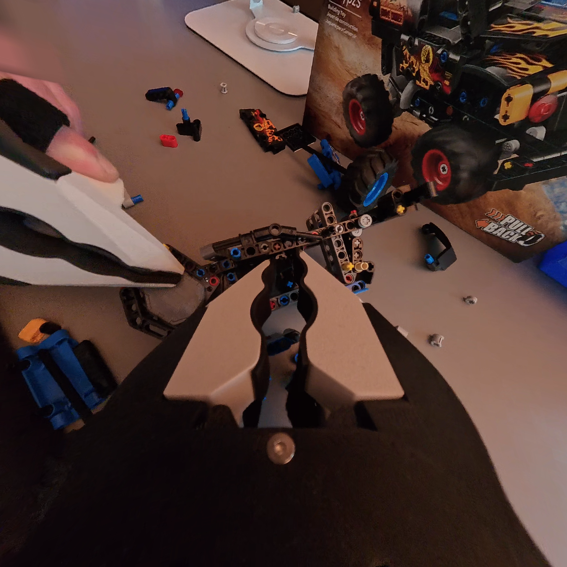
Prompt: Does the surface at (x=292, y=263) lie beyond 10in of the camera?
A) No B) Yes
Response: A) No

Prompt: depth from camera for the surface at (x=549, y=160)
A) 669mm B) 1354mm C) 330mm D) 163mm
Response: D) 163mm

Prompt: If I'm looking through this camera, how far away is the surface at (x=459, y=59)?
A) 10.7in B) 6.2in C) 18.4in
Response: B) 6.2in

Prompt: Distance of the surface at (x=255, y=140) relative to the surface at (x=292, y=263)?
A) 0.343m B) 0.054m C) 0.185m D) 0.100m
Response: C) 0.185m

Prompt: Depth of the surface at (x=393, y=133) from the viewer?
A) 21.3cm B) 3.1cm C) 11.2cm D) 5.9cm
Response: A) 21.3cm

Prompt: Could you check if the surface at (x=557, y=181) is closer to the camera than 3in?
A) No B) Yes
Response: A) No

